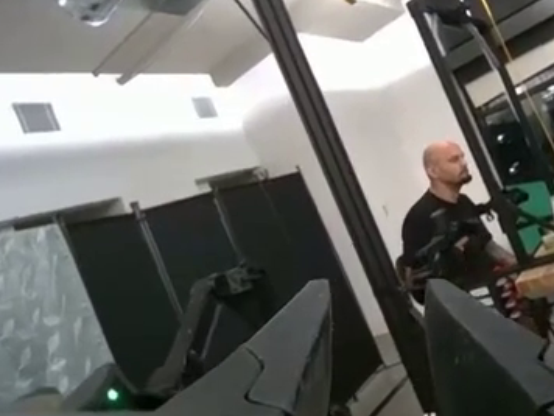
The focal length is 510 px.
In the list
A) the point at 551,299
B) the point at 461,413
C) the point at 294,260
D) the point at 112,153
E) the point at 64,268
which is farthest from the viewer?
the point at 112,153

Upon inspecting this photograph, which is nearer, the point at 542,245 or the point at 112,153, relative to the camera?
the point at 542,245

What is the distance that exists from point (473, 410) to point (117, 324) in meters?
2.507

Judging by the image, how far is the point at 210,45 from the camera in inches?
174.77

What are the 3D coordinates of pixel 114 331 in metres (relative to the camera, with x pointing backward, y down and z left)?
(-2.392, 0.562, 0.729)

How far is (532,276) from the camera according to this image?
5.247ft

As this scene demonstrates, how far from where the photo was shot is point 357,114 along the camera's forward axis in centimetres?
468.1

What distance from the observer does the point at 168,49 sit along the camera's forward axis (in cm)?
425.5

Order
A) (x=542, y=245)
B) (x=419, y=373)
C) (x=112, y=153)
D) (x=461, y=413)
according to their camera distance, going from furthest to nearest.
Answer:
(x=112, y=153)
(x=542, y=245)
(x=419, y=373)
(x=461, y=413)

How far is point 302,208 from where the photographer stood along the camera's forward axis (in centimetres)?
385.2

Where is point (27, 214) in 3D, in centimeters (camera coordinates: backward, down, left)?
(-342.3, 4.3, 157.1)

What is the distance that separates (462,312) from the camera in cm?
8.5

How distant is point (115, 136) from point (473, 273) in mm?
3032

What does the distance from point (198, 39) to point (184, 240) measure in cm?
209.5

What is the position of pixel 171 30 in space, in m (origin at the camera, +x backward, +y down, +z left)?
(-4.011, -1.353, 0.782)

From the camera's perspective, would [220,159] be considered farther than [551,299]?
Yes

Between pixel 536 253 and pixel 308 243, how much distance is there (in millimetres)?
2106

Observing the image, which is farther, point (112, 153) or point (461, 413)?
point (112, 153)

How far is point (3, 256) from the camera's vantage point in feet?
7.506

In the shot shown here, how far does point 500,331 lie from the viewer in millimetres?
76

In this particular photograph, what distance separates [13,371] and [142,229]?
2.893 feet

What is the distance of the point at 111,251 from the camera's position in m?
2.558

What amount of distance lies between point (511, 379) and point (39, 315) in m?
2.452
